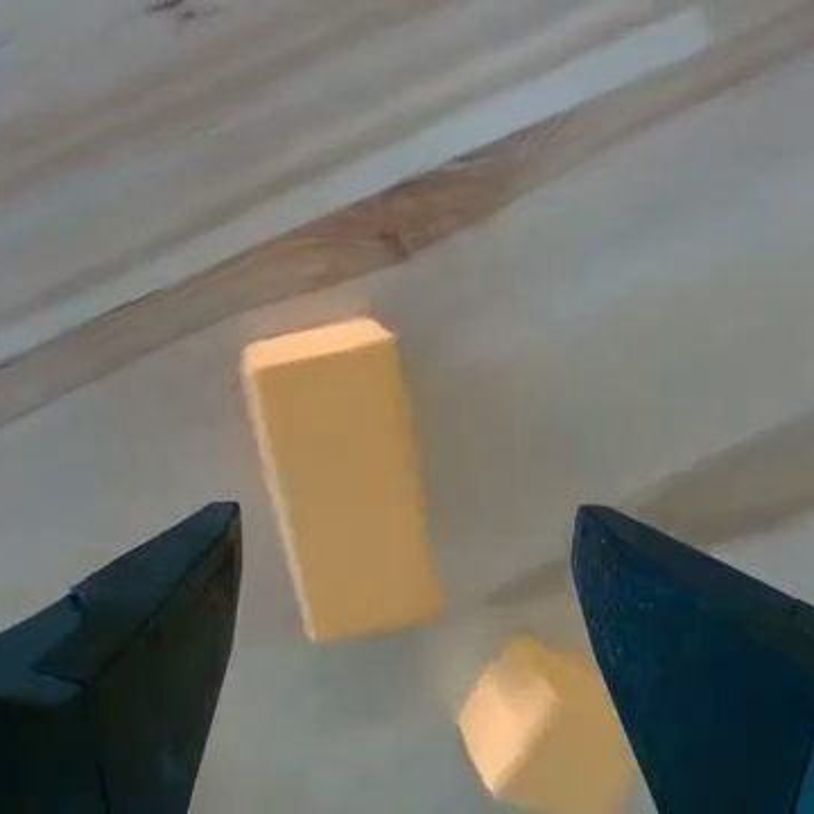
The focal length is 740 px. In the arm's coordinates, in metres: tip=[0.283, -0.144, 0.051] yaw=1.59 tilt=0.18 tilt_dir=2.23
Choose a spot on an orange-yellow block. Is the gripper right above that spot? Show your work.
Orange-yellow block: at (319, 374)
Where the gripper would land: (380, 471)
Gap right in the image ≈ -0.012 m
Gap up in the image ≈ 0.019 m
Image right, in the arm's axes = (cos(yaw), sin(yaw)) = (cos(1.59), sin(1.59)) = (-0.019, 1.000)
Image up, in the arm's axes = (-sin(yaw), cos(yaw)) = (-1.000, -0.019)
Move = gap right × image right + gap up × image up = -0.012 × (-0.019, 1.000) + 0.019 × (-1.000, -0.019) = (-0.019, -0.012) m
Target = tip + move = (0.283, -0.144) + (-0.019, -0.012) = (0.264, -0.156) m
Distance to move = √((-0.019)² + (-0.012)²) = 0.022 m
Lined up (within 0.02 m)? 0.022 ≥ 0.02, so no
